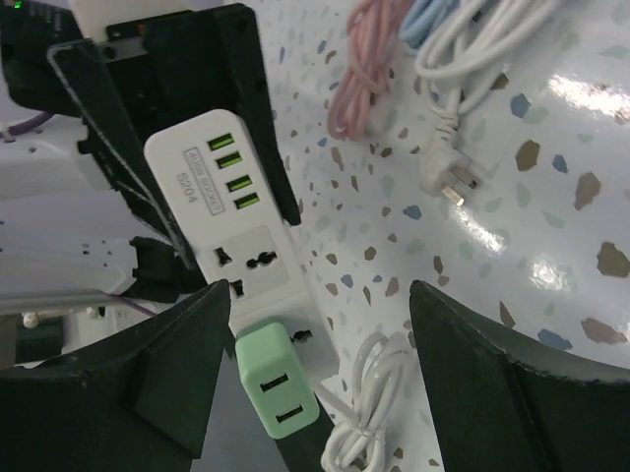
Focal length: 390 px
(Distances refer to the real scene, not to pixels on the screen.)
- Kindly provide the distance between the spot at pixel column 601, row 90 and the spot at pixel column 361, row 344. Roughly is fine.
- Straight line: 252 mm.
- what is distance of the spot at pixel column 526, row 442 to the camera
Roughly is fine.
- Roughly 65 mm from the viewpoint.
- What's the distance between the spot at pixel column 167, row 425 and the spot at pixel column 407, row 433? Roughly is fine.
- Roughly 276 mm.
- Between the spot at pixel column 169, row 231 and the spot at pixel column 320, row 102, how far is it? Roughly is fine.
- The distance is about 271 mm.
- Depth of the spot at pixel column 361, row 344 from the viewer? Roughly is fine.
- Estimated at 347 mm.
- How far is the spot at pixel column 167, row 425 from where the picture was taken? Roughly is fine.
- Estimated at 89 mm.
